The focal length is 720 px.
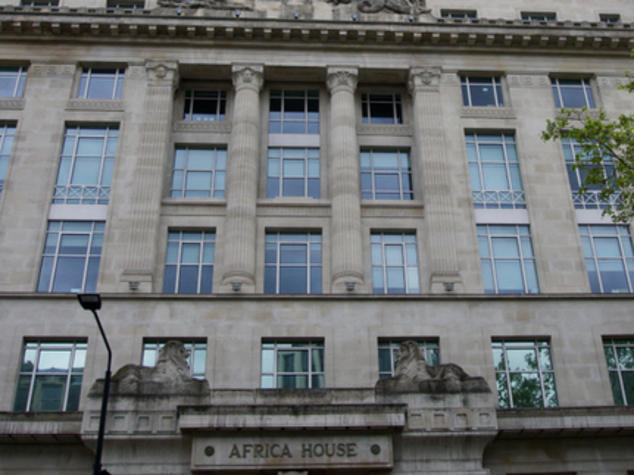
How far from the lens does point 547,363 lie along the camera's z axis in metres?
25.2

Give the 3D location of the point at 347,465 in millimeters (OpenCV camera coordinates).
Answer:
(847, 6375, 20318)

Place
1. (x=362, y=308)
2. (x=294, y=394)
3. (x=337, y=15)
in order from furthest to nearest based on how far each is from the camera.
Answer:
1. (x=337, y=15)
2. (x=362, y=308)
3. (x=294, y=394)

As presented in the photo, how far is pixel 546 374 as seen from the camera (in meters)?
25.0

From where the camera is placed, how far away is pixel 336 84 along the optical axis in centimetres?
3038

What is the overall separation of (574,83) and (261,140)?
13777mm

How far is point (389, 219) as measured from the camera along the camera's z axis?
92.0 feet

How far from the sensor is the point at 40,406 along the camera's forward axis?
2307 centimetres

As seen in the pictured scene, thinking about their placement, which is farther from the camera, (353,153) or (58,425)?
(353,153)

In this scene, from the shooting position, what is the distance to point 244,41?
30.6 m

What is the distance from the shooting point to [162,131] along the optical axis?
92.9 feet

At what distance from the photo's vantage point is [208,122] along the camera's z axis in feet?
97.9

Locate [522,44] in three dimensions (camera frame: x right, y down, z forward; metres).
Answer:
(8.80, -8.28, 31.68)

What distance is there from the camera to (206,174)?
28741mm

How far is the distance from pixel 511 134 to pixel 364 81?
6.55m

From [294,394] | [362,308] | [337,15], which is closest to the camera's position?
[294,394]

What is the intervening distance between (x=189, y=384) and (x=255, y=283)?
5923 millimetres

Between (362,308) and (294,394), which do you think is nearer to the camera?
(294,394)

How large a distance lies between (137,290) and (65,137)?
7.86m

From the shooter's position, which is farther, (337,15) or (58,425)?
(337,15)

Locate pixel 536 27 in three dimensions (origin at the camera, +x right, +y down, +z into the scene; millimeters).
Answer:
(9303, -8978, 31513)

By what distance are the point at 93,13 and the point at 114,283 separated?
1229 cm

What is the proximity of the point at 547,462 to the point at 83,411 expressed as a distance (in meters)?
14.4
